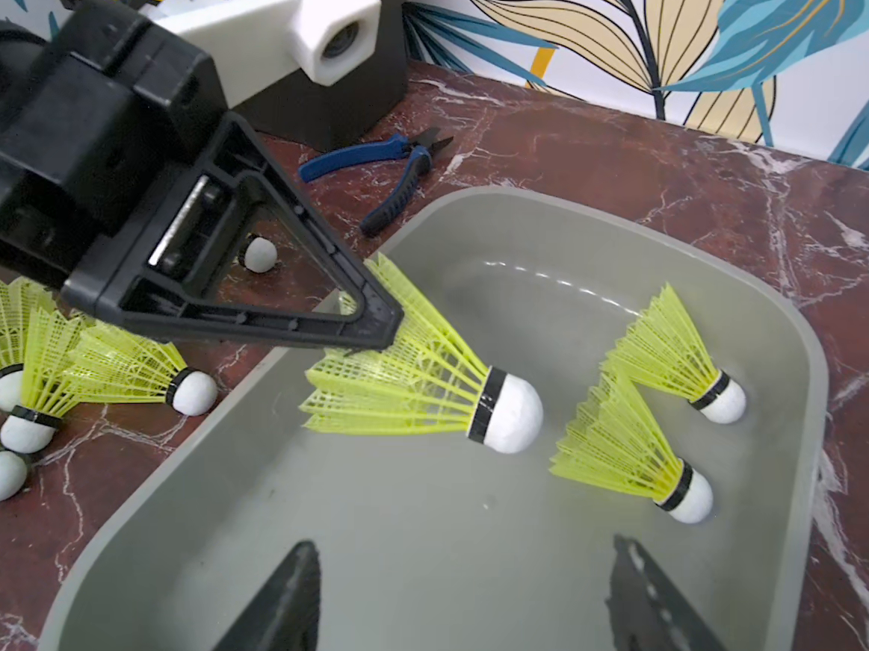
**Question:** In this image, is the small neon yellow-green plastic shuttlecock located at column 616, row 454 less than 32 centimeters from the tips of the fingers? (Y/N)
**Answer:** Y

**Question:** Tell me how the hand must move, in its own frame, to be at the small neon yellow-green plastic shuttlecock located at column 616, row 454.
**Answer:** right: 7.6 centimeters, down: 9.8 centimeters and forward: 12.7 centimeters

